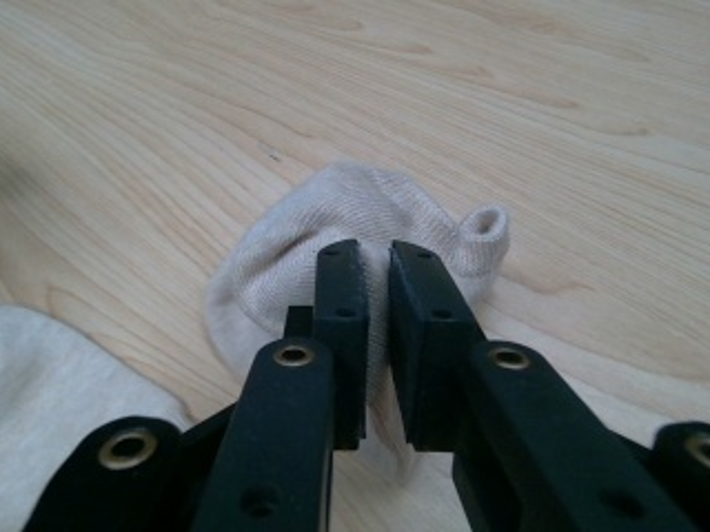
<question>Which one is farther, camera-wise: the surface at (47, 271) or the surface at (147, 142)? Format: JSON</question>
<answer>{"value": "surface at (147, 142)"}</answer>
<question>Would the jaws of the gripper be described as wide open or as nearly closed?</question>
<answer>Nearly closed</answer>
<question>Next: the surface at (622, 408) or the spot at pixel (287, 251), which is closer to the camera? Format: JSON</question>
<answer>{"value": "spot at pixel (287, 251)"}</answer>
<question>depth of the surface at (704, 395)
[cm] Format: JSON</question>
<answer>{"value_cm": 14.7}</answer>
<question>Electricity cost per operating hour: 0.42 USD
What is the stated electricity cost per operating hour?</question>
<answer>0.42 USD</answer>
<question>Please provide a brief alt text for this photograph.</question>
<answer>A black robotic gripper is positioned at a crumpled piece of light-coloured fabric on a wood-grain surface.</answer>
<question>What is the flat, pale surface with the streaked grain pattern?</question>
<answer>A wood-grain surface</answer>
